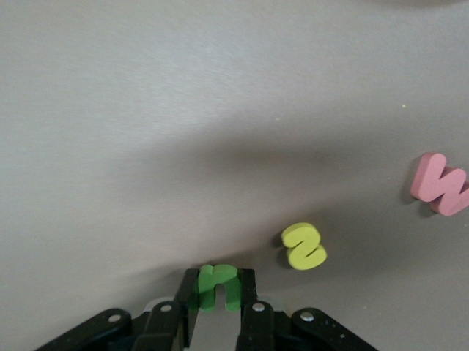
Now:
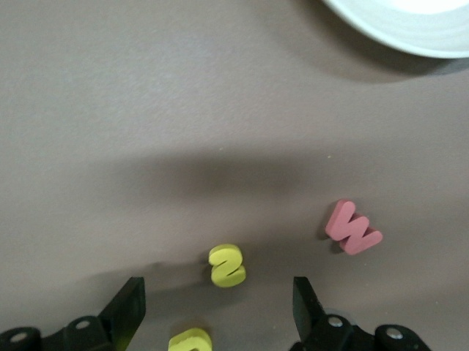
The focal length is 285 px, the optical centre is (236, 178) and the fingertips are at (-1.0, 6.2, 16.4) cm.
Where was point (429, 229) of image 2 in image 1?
out of view
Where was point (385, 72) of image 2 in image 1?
out of view
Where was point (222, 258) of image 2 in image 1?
[297, 239]
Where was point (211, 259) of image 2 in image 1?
[286, 241]
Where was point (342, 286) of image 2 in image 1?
[440, 254]
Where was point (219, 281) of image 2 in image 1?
[298, 263]
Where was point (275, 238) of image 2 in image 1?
[353, 208]
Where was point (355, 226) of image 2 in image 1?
[449, 181]
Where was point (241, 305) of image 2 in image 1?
[326, 286]
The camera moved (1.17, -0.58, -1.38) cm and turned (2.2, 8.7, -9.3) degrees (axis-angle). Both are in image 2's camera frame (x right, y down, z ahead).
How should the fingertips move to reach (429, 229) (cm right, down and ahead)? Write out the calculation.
In image 1: out of view, so can't triangulate
Depth ≈ 18.6 cm
Right of the camera = (x − centre x) × depth / focal length = (429 − 236) × 18.6 / 285 = 12.6 cm
Down from the camera = (y − centre y) × depth / focal length = (229 − 178) × 18.6 / 285 = 3.3 cm
Offset = (right, down, depth) − fingertips = (12.6, 3.3, 18.6) − (-1.0, 6.2, 16.4) = (13.6, -2.9, 2.2) cm
Between the fingers? no
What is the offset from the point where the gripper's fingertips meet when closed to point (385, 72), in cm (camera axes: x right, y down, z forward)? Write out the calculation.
In image 1: out of view, so can't triangulate
Depth ≈ 16.5 cm
Right of the camera ≈ 8.7 cm
Down from the camera ≈ -6.3 cm
Offset = (right, down, depth) − fingertips = (8.7, -6.3, 16.5) − (-1.0, 6.2, 16.4) = (9.7, -12.5, 0.1) cm
Between the fingers? no
